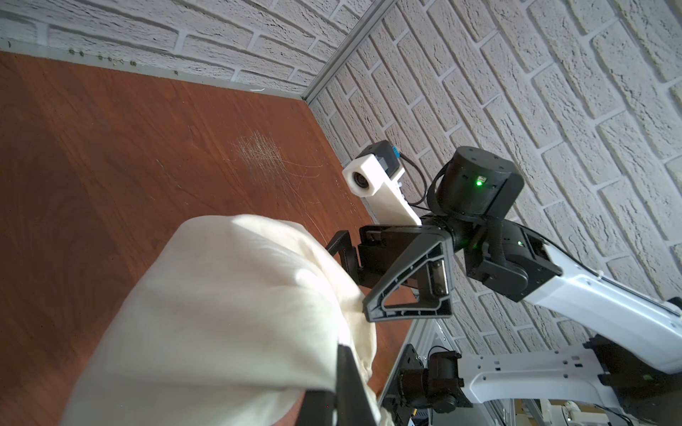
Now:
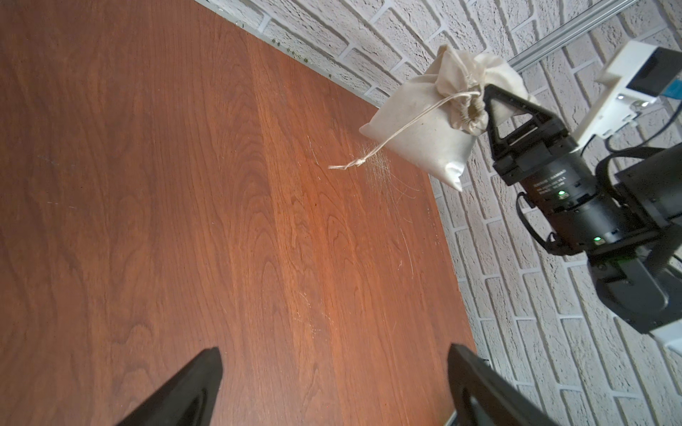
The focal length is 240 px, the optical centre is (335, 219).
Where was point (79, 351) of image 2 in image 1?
out of view
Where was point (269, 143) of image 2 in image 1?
[97, 190]
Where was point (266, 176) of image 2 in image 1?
[105, 232]
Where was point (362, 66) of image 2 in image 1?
[211, 52]
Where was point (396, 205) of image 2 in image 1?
[297, 192]
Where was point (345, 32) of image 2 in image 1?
[165, 19]
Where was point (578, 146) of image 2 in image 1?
moved
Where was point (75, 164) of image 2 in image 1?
out of view
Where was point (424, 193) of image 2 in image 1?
[329, 166]
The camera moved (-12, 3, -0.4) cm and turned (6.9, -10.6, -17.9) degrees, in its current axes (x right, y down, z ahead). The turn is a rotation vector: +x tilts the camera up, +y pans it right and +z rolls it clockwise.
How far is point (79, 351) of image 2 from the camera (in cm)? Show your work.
Match in image 1: out of view, so can't triangulate
Depth by eye ≈ 18.3 cm
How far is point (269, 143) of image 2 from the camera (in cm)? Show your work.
Match in image 1: (97, 190)
Lens distortion: small
Corrected for the turn = (97, 190) rotated by (-6.9, 10.6, 17.9) degrees = (188, 166)
Parallax in x = 188 − 269 = -81 px
Pixels from centre = 188 − 335 = -147 px
Depth = (focal length × move right − pixels from centre × move ahead) / parallax = (240 × (-12) − (-147) × (-0.4)) / (-81) = (-2880 − 58.8) / (-81) = -2938.8 / (-81) = 36.3 cm
